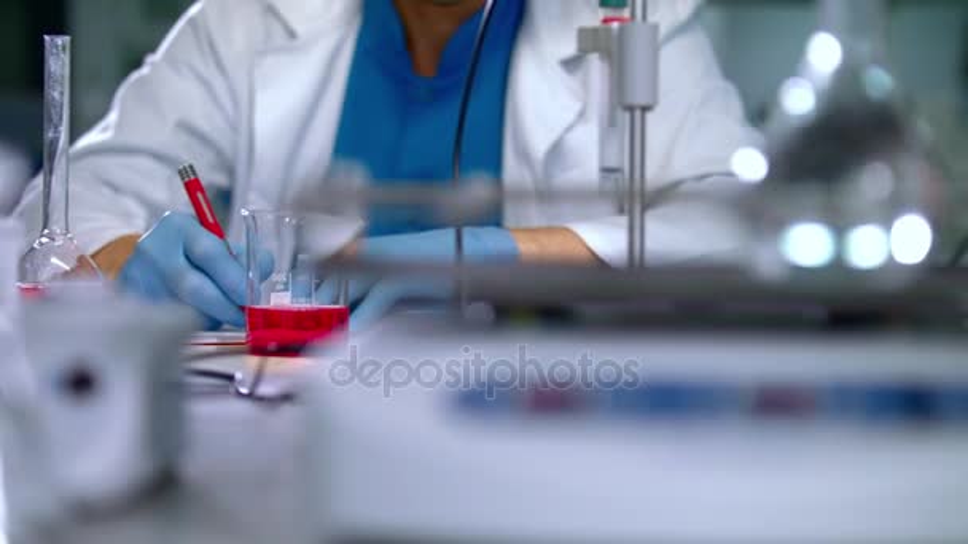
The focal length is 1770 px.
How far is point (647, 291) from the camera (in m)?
0.830
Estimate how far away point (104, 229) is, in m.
1.670
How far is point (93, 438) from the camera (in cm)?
83.3
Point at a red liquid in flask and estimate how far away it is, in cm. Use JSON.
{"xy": [292, 328], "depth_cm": 124.6}
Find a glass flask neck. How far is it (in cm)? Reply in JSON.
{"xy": [56, 136], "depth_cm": 122.6}
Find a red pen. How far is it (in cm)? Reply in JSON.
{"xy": [201, 202], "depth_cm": 143.6}
